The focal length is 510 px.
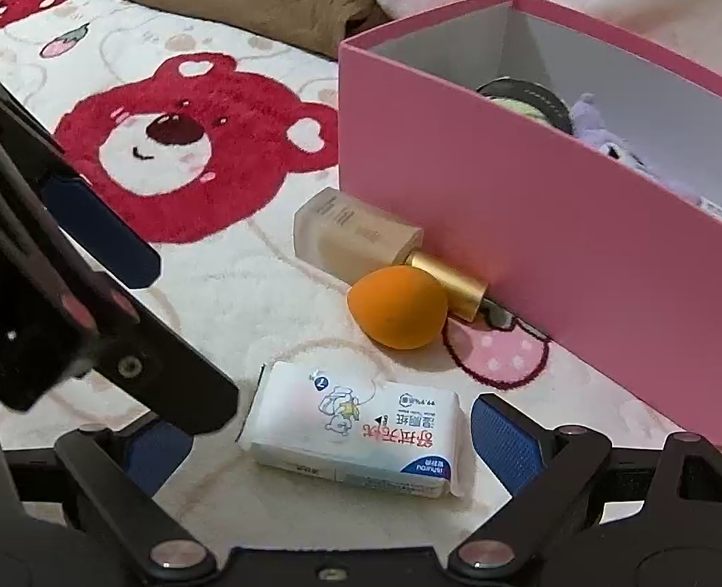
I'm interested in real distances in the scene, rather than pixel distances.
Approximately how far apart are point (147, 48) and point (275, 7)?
137mm

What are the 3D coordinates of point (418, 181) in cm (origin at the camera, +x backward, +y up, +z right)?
(-24.8, 5.3, 2.8)

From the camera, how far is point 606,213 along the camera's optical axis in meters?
0.191

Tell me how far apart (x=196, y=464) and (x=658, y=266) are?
0.648ft

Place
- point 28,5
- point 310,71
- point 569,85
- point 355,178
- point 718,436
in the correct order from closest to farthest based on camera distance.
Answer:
1. point 718,436
2. point 355,178
3. point 569,85
4. point 310,71
5. point 28,5

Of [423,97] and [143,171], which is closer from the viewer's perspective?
[423,97]

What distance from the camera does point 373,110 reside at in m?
0.241

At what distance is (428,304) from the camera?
0.761ft

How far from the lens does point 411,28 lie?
0.267 metres

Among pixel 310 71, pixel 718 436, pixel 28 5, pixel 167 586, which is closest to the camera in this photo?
pixel 167 586

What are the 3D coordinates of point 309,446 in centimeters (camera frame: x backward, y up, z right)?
(-19.1, -5.7, -1.9)

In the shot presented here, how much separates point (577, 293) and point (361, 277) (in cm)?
10.6

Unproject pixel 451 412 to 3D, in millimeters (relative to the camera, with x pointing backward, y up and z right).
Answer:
(-206, -48, 37)

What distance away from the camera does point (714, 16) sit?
0.270 m

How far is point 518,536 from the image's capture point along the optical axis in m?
0.063

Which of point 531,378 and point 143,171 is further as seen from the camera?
point 143,171

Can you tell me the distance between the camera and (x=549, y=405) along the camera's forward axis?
22.9cm

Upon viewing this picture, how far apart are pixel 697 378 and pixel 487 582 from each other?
7.49 inches

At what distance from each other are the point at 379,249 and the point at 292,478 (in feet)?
0.381

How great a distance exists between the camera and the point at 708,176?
300mm

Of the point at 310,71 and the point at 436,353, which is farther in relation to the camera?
the point at 310,71

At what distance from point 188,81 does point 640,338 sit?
1.278 feet

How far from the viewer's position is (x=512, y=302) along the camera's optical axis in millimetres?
259
